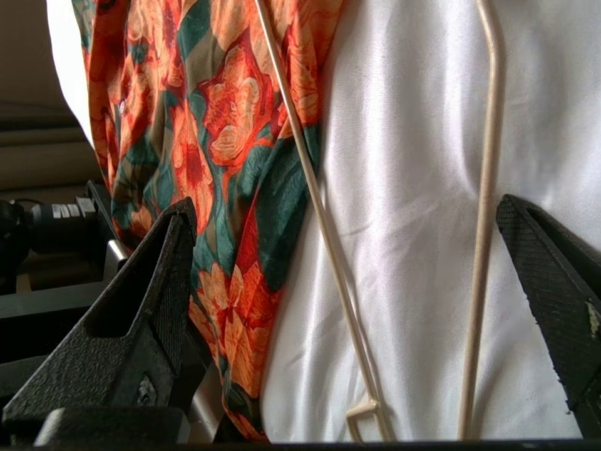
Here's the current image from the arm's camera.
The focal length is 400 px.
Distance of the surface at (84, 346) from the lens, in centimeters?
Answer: 7.2 cm
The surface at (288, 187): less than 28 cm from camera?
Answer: yes
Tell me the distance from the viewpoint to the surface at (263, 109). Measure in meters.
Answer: 0.209 m
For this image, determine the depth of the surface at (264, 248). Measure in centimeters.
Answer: 21.2 cm
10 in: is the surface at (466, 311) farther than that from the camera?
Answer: no
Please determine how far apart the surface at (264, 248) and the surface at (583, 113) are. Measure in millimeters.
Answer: 153 mm
